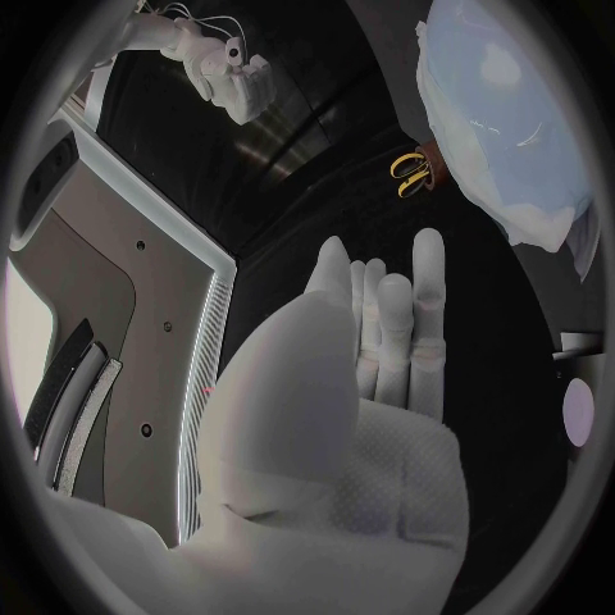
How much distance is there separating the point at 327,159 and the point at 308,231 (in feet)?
1.467

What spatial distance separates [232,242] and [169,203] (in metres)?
0.672

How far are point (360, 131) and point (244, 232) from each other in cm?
117.2

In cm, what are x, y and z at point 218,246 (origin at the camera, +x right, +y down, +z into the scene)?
(-89.1, -47.8, 151.3)

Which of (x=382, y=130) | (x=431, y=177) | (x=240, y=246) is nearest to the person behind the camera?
(x=431, y=177)

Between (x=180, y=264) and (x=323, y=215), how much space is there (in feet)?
3.807

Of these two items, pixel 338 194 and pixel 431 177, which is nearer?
pixel 431 177

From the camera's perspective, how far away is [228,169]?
1.032 metres

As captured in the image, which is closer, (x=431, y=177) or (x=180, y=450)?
(x=431, y=177)

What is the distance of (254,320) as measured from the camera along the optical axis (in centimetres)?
120.8

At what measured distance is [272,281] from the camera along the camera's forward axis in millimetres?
1214

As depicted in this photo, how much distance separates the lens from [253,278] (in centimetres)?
139.5

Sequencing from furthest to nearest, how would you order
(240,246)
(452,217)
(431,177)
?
(240,246) > (452,217) > (431,177)

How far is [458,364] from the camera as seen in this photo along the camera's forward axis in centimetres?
41.8

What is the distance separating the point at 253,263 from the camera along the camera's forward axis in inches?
57.96

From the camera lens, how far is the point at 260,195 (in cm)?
121.9

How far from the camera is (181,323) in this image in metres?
1.117

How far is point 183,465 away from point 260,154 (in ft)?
6.098

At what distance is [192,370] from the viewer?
3.677 feet

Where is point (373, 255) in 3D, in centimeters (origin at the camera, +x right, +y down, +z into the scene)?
(29.4, -19.5, 75.9)

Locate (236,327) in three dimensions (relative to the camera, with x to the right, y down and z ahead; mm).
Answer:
(-600, 127, 1337)

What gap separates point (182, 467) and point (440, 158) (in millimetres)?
1767

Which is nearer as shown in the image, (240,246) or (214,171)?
(214,171)
